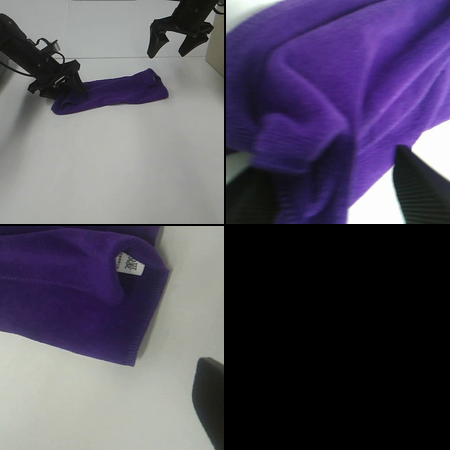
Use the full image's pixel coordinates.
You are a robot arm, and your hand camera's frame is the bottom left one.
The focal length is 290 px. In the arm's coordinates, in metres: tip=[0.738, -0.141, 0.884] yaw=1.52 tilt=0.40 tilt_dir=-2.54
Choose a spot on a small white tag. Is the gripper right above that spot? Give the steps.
Small white tag: pixel (129, 264)
Where the gripper would land: (118, 332)
Offset right in the image: about 0.009 m
Offset up in the image: about 0.061 m
Image right, in the arm's axes = (cos(yaw), sin(yaw)) = (cos(1.52), sin(1.52)) = (0.051, 0.999)
Image up, in the arm's axes = (-sin(yaw), cos(yaw)) = (-0.999, 0.051)
Move = offset right * image right + offset up * image up = 0.009 * (0.051, 0.999) + 0.061 * (-0.999, 0.051) = (-0.060, 0.012) m
Target = tip + move = (0.738, -0.141) + (-0.060, 0.012) = (0.678, -0.129) m
Length of the move = sqrt((-0.060)^2 + 0.012^2) = 0.061 m
Lined up (within 0.02 m)? 0.061 >= 0.02, so no
